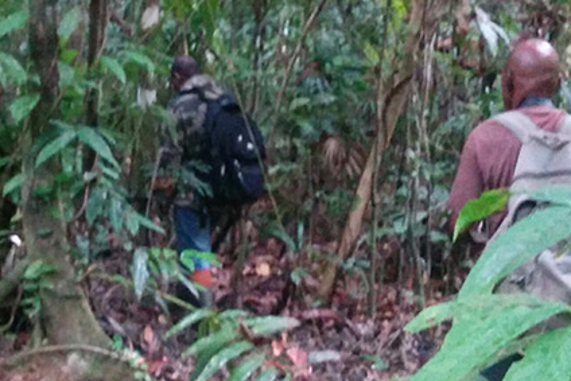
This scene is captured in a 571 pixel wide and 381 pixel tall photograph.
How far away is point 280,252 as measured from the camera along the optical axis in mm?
6847

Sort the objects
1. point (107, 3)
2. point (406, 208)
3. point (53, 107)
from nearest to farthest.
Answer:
point (53, 107)
point (107, 3)
point (406, 208)

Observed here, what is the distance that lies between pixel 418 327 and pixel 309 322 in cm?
430

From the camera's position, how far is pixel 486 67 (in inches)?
215

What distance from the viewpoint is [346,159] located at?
6304 millimetres

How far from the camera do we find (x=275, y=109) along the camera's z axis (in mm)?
5468

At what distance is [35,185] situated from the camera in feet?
9.77

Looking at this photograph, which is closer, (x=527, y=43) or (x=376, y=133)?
(x=527, y=43)

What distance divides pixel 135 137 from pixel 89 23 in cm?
135

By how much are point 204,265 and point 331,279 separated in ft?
3.17

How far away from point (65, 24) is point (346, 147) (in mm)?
3704

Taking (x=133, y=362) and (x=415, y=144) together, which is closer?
(x=133, y=362)

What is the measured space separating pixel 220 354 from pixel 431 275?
3.93 m

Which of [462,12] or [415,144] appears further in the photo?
[415,144]

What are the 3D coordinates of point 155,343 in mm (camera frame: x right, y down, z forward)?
(-592, 699, 3972)

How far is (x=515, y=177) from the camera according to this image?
300 cm

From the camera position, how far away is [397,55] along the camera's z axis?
5.15 meters

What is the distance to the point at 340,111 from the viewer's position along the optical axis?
6785mm

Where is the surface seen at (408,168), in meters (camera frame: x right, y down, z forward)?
(0.84, -0.15, 6.12)

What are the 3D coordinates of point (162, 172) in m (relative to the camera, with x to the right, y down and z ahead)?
(-0.71, -0.10, 4.97)

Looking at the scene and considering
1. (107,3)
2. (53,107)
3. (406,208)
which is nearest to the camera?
(53,107)

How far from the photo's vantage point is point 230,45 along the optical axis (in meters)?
6.37

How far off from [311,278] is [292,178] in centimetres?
93
